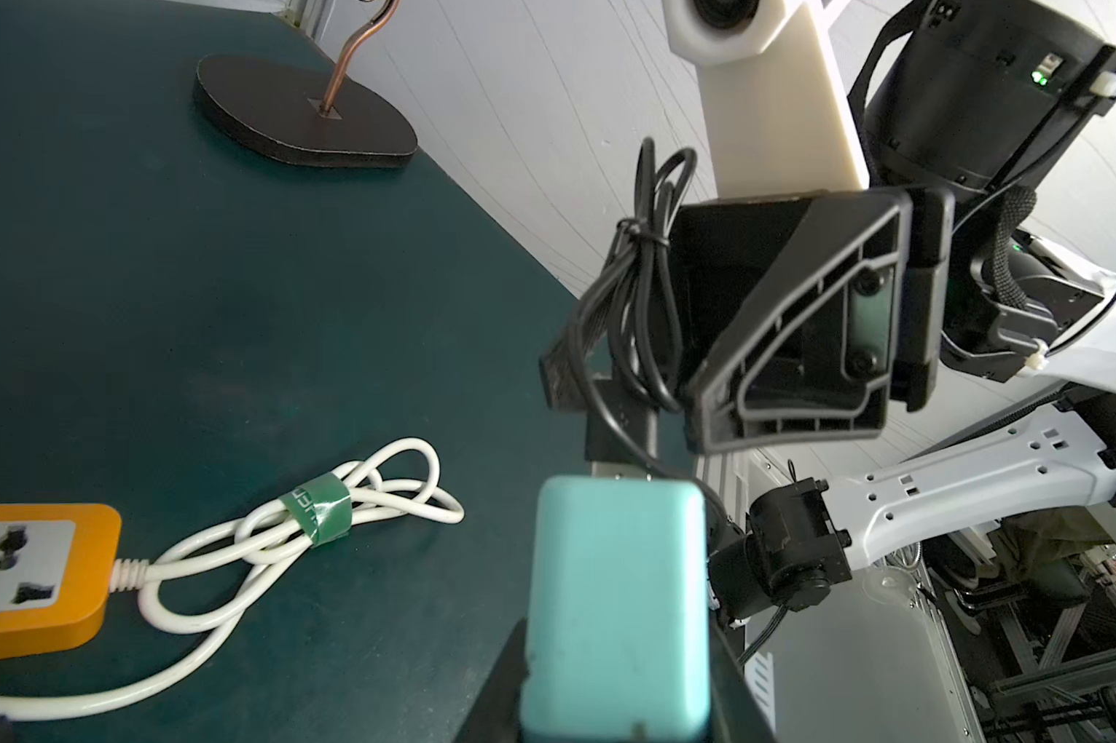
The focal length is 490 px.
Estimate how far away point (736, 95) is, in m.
0.15
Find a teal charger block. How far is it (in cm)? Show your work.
Position in the image: (621, 615)
Edges: (529, 605), (707, 614)
Size in pixels = sqrt((707 - 529)^2 + (614 - 605)^2) = 178 px
Actual size: about 2.7 cm
Distance = focal length * actual size / size in pixels = 490 * 2.7 / 178 = 7.4 cm
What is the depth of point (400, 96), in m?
0.66
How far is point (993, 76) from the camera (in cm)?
17.0
